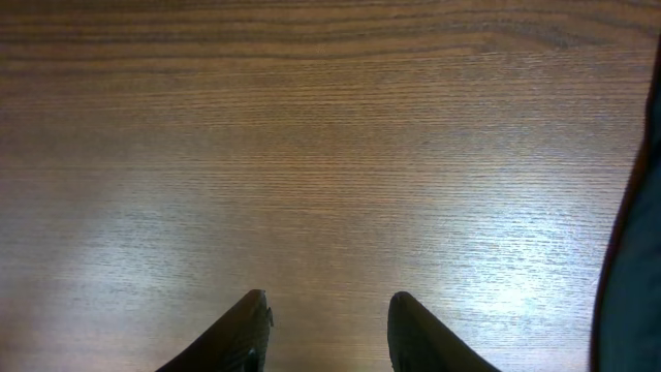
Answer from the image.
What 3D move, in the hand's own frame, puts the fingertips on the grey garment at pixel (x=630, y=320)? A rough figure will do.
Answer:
Right 215 mm, down 115 mm and forward 105 mm
